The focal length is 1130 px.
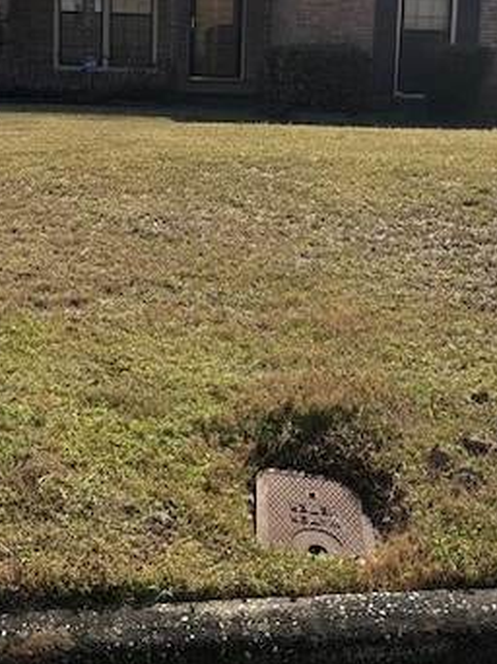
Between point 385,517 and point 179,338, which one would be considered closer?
point 385,517

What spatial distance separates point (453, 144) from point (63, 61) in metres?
9.68

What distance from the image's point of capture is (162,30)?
17.9 meters

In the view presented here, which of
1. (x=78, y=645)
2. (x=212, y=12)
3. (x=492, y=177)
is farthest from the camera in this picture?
(x=212, y=12)

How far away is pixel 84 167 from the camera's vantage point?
7.62 meters

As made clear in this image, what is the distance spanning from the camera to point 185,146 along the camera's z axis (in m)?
8.77

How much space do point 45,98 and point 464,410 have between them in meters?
13.5

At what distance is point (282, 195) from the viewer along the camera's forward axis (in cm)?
696

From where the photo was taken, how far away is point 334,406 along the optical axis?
164 inches

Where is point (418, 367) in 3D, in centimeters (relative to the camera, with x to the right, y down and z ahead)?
(68, 14, 457)

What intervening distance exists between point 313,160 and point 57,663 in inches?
218

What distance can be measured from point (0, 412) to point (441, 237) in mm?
2967

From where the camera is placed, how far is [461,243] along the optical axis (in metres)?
6.07

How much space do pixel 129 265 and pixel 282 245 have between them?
2.89ft

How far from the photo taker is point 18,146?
884 centimetres

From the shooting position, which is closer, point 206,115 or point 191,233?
point 191,233

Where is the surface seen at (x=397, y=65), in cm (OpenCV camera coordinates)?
(222, -397, 1640)

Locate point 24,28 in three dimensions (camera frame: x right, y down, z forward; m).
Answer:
(-3.53, -4.75, 17.28)

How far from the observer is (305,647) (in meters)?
3.06

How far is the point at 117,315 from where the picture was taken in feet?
16.4

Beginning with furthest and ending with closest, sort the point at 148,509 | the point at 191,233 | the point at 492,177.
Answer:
the point at 492,177 → the point at 191,233 → the point at 148,509

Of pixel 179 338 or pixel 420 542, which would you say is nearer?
pixel 420 542

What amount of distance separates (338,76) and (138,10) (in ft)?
13.9
